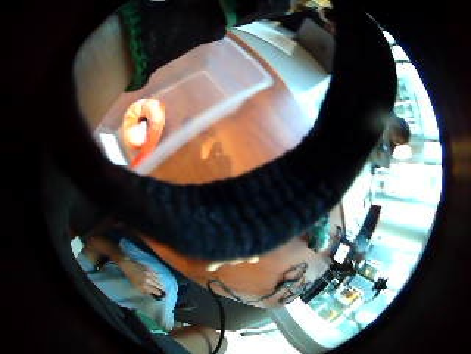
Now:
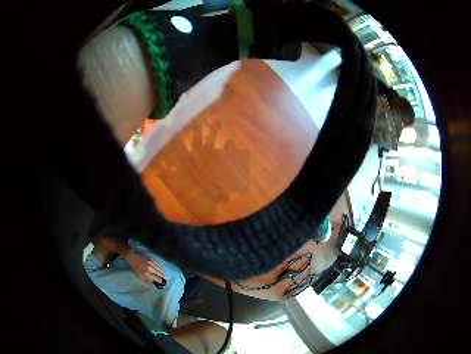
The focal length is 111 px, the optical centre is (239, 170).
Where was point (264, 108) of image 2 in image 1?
[278, 123]
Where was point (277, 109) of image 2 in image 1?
[289, 125]
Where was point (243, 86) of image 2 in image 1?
[261, 99]
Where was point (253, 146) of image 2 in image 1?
[267, 159]
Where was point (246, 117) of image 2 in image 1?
[262, 130]
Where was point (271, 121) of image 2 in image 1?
[284, 136]
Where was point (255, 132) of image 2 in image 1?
[269, 145]
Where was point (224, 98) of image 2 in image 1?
[243, 108]
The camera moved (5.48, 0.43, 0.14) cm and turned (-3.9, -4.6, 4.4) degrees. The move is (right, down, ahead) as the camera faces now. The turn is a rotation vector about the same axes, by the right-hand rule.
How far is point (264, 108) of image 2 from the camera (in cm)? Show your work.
Match in image 1: (278, 123)
Lens distortion: too large to triangulate
Depth ~ 26.6 cm
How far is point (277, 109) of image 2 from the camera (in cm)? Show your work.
Match in image 1: (289, 125)
Lens distortion: too large to triangulate
Depth ~ 27.2 cm
